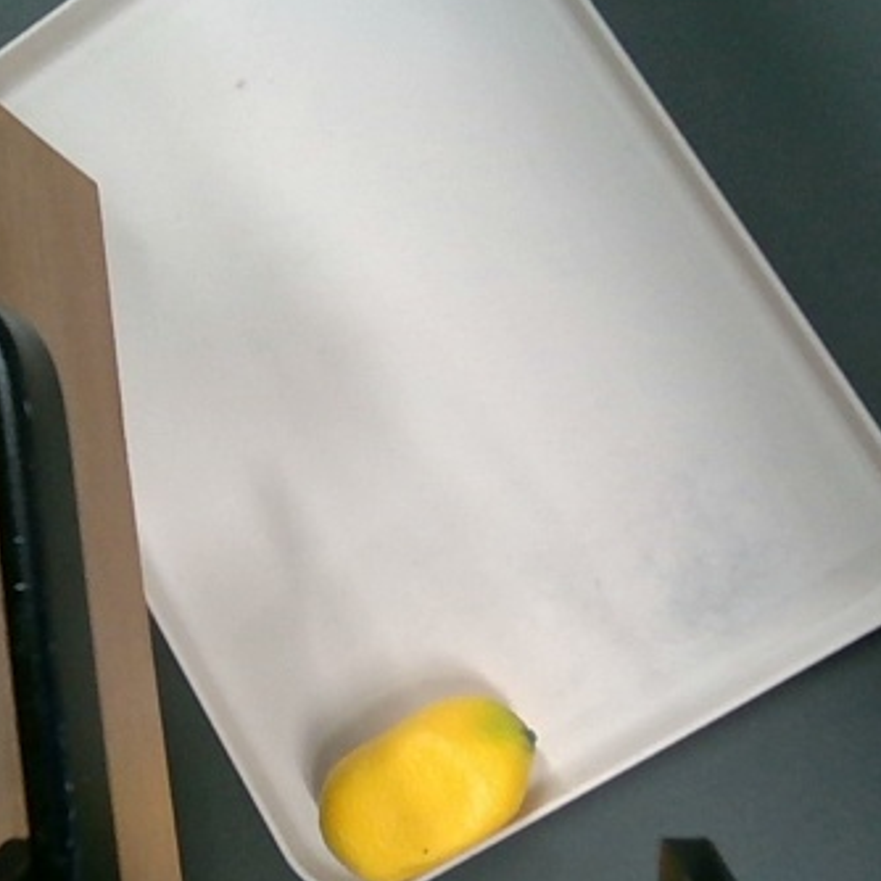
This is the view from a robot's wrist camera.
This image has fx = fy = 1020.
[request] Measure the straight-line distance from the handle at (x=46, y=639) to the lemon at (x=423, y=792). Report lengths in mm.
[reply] ~230 millimetres
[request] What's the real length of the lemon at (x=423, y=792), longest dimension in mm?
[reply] ~81 millimetres
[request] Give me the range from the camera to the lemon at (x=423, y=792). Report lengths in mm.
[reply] ~346 millimetres
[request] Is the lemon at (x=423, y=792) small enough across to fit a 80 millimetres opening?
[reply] yes
